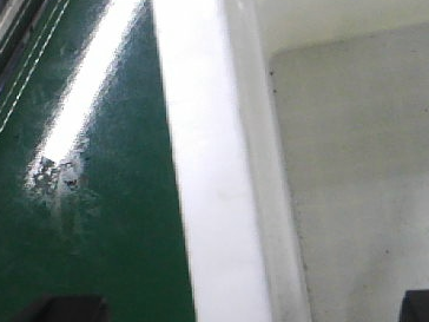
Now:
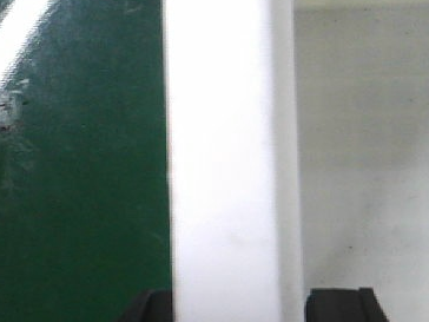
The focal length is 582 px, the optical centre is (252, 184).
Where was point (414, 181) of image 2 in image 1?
out of view
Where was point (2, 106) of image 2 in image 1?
[69, 164]
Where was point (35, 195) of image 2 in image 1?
[102, 236]
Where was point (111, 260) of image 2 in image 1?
[171, 286]
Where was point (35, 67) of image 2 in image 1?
[93, 128]
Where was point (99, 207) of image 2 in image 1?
[156, 240]
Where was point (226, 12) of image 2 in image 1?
[203, 48]
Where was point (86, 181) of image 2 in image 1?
[143, 218]
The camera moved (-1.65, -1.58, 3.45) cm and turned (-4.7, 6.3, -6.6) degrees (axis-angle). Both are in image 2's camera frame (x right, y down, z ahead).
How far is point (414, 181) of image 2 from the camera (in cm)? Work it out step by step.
Match in image 1: out of view, so can't triangulate
Depth by eye ≈ 30.3 cm
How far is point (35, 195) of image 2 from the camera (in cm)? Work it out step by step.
Match in image 1: (102, 236)
Lens distortion: small
With the camera's turn undone = (102, 236) rotated by (4.7, -6.3, 6.6) degrees = (30, 167)
Disparity in y = 167 − 195 = -28 px
Pixels from centre = 167 − 184 = -17 px
Depth = (focal length × move down − pixels from centre × move ahead) ÷ disparity = (582 × (-1.58) − (-17) × 3.45) ÷ (-28) = (-919.56 − (-58.65)) ÷ (-28) = -860.91 ÷ (-28) = 30.7 cm
